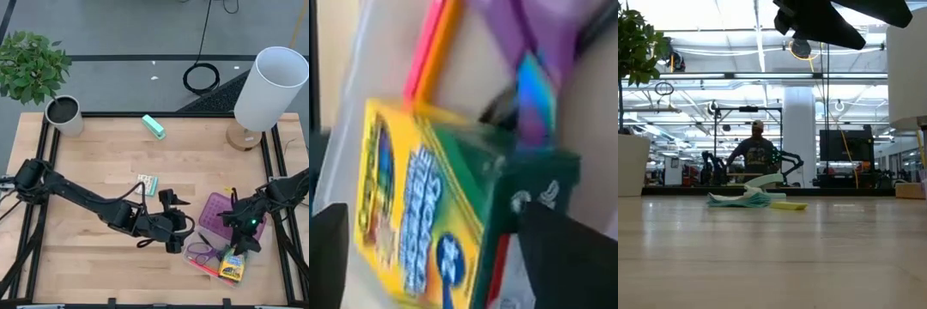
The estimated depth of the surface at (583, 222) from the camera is sixteen centimetres.
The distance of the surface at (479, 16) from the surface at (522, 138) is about seven centimetres.
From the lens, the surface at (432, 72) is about twenty centimetres away.
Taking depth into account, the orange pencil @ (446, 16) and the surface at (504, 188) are eleven centimetres apart.
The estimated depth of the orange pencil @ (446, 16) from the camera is nineteen centimetres.
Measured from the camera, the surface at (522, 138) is fifteen centimetres away.
